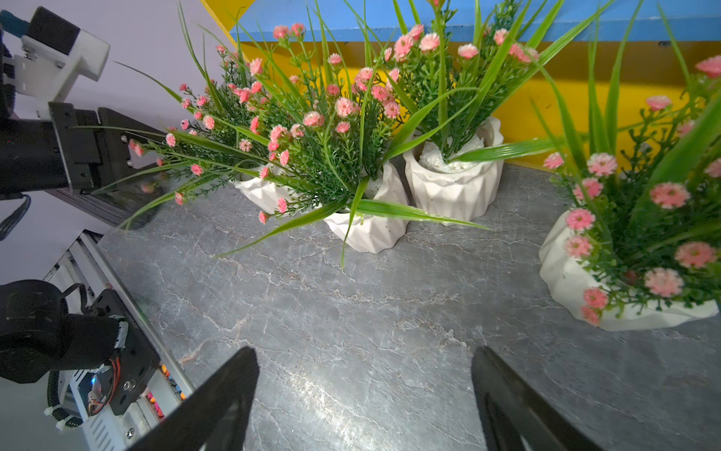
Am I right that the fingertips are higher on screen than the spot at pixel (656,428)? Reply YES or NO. YES.
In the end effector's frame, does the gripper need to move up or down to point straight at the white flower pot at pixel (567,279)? Shift down.
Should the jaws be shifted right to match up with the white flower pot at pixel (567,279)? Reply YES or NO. YES.
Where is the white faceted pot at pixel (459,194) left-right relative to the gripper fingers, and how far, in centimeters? Approximately 8.4 centimeters to the right.
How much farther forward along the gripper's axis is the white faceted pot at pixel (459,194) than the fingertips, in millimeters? 148 millimeters in the pointing direction.
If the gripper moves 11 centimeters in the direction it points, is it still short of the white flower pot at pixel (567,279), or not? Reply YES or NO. NO.
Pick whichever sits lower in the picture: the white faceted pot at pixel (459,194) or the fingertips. The fingertips are lower in the picture.
